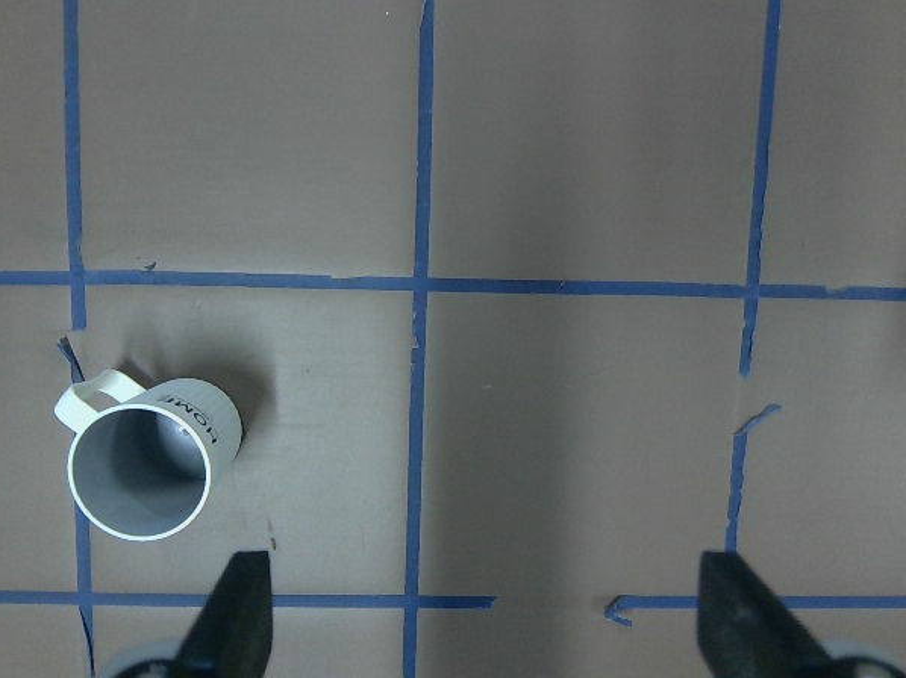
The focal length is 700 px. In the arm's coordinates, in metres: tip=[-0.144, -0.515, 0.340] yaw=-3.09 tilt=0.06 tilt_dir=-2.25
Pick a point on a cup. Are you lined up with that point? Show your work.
Cup: pixel (150, 454)
Going straight down, the gripper lands at: (426, 365)
Error right in the picture ≈ -0.201 m
Error up in the picture ≈ -0.061 m
Picture right, in the arm's axes = (cos(yaw), sin(yaw)) = (cos(-3.09), sin(-3.09)) = (-0.999, -0.052)
Picture up, in the arm's axes = (-sin(yaw), cos(yaw)) = (0.052, -0.999)
Move = error right × picture right + error up × picture up = -0.201 × (-0.999, -0.052) + (-0.061) × (0.052, -0.999) = (0.198, 0.071) m
Target = tip + move = (-0.144, -0.515) + (0.198, 0.071) = (0.054, -0.444) m
Length of the move = √(0.198² + 0.071²) = 0.210 m
Lined up (within 0.02 m)? 0.210 ≥ 0.02, so no
